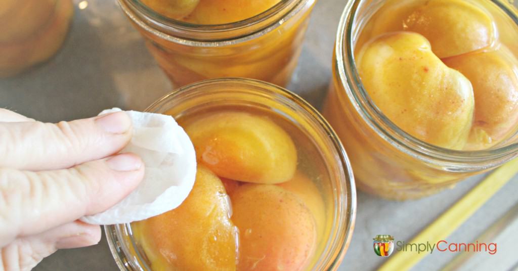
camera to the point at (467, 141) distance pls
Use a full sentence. Measured from the camera, the point at (467, 141) is 11.1 in away.
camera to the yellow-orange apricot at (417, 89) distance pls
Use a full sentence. Measured from the camera, the yellow-orange apricot at (417, 89) is 10.4 in away.
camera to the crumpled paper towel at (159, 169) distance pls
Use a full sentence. Measured from the camera, the crumpled paper towel at (159, 169) is 9.1 in away.
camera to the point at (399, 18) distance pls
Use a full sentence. Measured from the camera, the point at (399, 18) is 11.5 in away.
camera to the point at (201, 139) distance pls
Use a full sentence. Measured from the camera, the point at (201, 139) is 10.6 in away.
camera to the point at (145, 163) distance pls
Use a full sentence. Measured from the camera, the point at (145, 163) is 9.2 in away.
